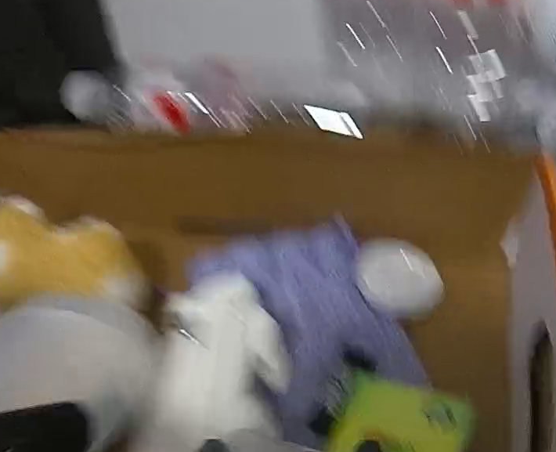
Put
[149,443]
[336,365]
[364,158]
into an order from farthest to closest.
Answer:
[364,158], [336,365], [149,443]

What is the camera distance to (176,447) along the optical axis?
20.4cm

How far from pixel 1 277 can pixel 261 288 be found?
0.412 feet

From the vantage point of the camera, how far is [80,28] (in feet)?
1.335

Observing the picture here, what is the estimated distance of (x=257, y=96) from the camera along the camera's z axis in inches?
14.71

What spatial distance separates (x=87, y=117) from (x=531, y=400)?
0.344m

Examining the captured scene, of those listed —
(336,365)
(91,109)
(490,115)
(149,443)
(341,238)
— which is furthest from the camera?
(91,109)

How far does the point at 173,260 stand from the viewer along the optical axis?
31.5cm

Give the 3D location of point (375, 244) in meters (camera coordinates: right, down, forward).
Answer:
(0.050, 0.009, 0.296)

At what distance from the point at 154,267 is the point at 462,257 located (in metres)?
0.164

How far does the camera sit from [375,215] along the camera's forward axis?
28.9cm

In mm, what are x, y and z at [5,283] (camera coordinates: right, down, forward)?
(-128, 24, 252)

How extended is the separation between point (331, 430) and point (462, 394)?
62mm

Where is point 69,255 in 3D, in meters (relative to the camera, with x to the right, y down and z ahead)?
(-0.096, 0.012, 0.257)

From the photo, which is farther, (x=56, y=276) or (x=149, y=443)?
(x=56, y=276)

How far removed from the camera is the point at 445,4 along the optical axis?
0.991ft

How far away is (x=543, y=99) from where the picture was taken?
0.329m

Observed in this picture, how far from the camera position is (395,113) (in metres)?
0.377

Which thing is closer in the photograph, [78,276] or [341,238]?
[78,276]

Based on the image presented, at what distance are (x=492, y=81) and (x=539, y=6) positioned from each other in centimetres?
6.1

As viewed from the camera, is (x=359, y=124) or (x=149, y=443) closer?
(x=149, y=443)

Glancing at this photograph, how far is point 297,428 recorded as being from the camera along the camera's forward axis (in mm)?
227

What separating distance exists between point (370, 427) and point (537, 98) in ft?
0.776
